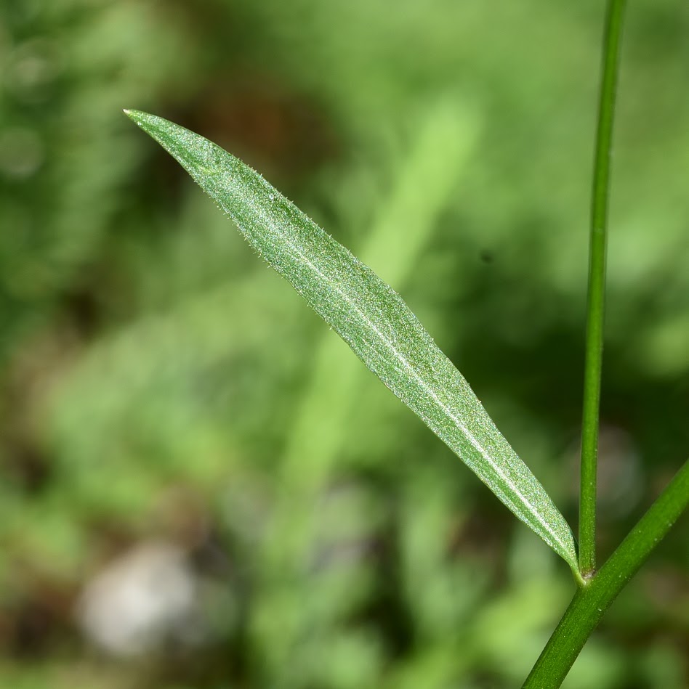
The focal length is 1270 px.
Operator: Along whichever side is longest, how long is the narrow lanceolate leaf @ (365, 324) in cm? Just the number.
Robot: 3.8
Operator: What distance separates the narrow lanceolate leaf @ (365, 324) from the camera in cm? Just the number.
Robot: 7.6
